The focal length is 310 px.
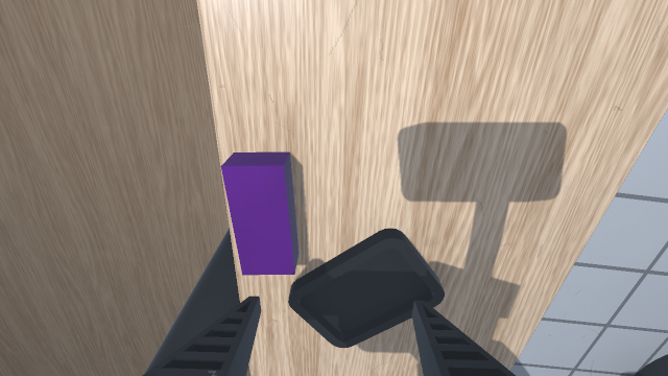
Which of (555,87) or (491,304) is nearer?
(555,87)

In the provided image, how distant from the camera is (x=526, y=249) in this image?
200mm

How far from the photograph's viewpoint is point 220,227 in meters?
1.110

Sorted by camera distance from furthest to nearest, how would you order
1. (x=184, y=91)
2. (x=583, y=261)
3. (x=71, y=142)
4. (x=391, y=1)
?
(x=71, y=142) > (x=184, y=91) > (x=583, y=261) > (x=391, y=1)

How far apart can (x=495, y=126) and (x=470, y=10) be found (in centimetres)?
5.9

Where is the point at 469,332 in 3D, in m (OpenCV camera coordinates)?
(0.104, 0.112, 0.236)

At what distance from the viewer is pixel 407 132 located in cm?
16.7

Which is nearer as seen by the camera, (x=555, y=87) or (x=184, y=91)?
(x=555, y=87)

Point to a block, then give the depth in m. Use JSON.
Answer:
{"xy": [262, 211], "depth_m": 0.167}

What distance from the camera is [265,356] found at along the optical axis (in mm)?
253

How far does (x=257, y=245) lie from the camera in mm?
177

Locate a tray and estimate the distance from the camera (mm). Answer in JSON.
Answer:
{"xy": [365, 289], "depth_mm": 214}

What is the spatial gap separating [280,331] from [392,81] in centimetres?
19.9

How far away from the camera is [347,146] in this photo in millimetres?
171

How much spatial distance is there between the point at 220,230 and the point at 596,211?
1.102m

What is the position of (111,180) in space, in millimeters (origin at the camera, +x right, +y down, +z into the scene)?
(-754, -26, 1034)

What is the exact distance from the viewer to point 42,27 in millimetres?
832

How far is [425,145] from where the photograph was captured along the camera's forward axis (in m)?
0.170

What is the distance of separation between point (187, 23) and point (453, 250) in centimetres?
91.8
